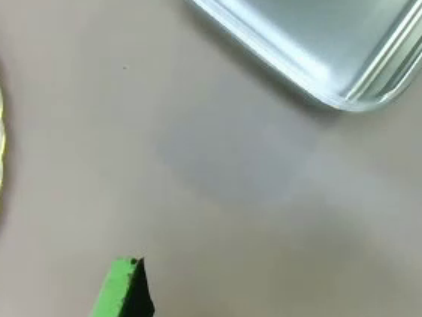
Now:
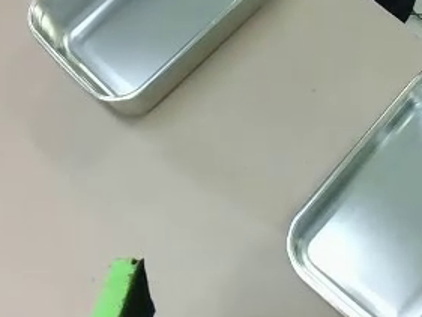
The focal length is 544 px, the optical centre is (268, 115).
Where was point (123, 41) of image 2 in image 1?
out of view
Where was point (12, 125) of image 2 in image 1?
[125, 137]
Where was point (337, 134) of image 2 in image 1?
out of view
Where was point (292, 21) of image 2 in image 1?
out of view
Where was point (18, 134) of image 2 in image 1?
[140, 152]
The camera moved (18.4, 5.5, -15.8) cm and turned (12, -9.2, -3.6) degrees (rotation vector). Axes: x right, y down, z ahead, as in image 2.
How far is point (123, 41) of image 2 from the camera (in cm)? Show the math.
In image 1: out of view, so can't triangulate
Estimated depth ≈ 44.5 cm
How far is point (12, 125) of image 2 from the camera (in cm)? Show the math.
In image 1: (125, 137)
Lens distortion: too large to triangulate
Estimated depth ≈ 42.2 cm
